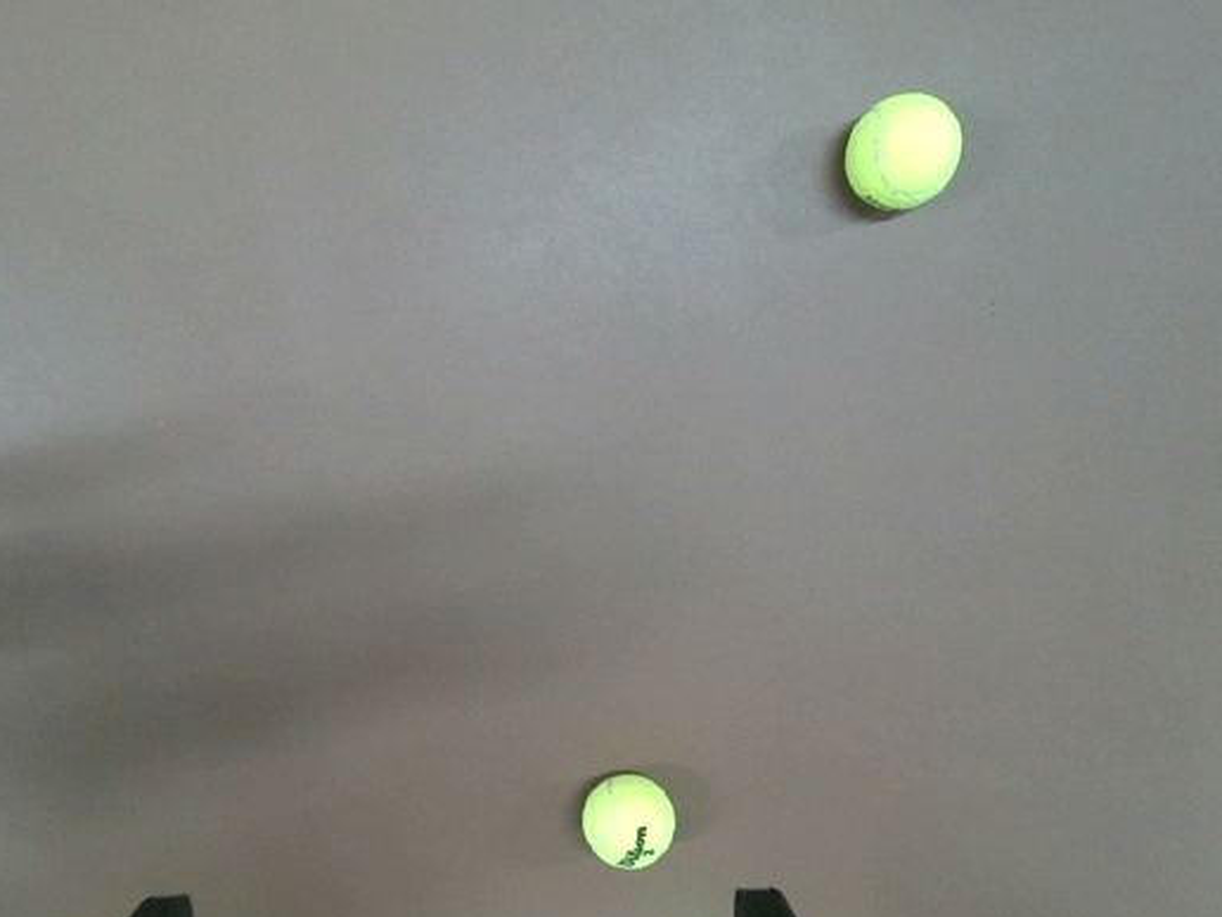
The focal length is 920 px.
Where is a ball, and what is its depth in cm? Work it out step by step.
Pixel: (908, 140)
Opposite edges: (846, 151), (960, 151)
Apparent span = 960 - 846 = 114 px
Actual span ≈ 6.6 cm
Distance = focal length · actual span / apparent span = 920 · 6.6 / 114 = 53.3 cm
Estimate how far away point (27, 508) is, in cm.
65.3
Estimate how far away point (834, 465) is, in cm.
64.2
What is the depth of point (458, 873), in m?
0.730
